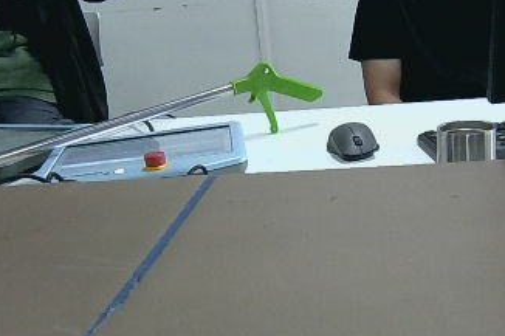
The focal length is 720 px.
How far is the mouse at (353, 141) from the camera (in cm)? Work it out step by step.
Real size ≈ 7.3 cm
Edges: (327, 141), (375, 141)
Size in the image = 375 − 327 = 48 px
Depth = focal length × real size ÷ size in the image = 720 × 7.3 ÷ 48 = 109.5 cm
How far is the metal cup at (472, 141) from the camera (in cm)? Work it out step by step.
Real size ≈ 5.4 cm
Edges: (437, 141), (494, 141)
Size in the image = 494 − 437 = 57 px
Depth = focal length × real size ÷ size in the image = 720 × 5.4 ÷ 57 = 68.2 cm
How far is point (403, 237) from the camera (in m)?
0.516
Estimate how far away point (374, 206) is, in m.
0.579
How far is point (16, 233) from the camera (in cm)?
59.5
